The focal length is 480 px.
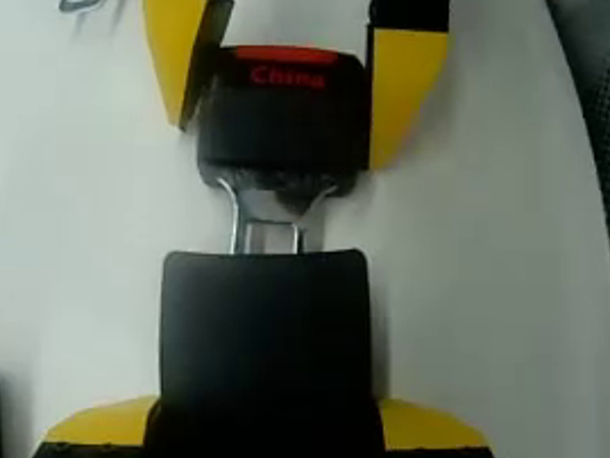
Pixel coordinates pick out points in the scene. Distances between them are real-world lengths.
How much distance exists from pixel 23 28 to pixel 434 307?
192 millimetres

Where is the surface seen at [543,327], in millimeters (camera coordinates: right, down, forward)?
(77, 34, 141)

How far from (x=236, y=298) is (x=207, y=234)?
0.139 feet

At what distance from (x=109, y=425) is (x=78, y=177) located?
8.7 cm

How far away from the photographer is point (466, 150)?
16.0 cm

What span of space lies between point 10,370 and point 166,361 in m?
0.062

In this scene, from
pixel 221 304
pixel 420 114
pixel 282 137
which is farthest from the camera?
pixel 420 114

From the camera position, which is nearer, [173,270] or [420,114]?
[173,270]

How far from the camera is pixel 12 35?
0.164 m

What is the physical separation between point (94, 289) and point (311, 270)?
0.229 ft

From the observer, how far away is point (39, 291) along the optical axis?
0.432 ft

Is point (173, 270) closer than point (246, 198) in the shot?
Yes

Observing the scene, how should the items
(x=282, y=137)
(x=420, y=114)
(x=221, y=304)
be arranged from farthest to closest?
(x=420, y=114)
(x=282, y=137)
(x=221, y=304)

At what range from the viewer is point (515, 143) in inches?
6.43

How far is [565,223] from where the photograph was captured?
0.506 ft

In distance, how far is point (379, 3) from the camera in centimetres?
11.8

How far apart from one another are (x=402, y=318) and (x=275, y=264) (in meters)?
0.050

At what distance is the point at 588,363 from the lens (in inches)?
5.42

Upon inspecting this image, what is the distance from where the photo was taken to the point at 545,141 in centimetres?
16.5

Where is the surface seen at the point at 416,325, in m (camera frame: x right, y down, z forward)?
(0.033, 0.029, 0.139)

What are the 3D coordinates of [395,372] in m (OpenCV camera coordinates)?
(0.027, 0.042, 0.133)

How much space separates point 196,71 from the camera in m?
0.142
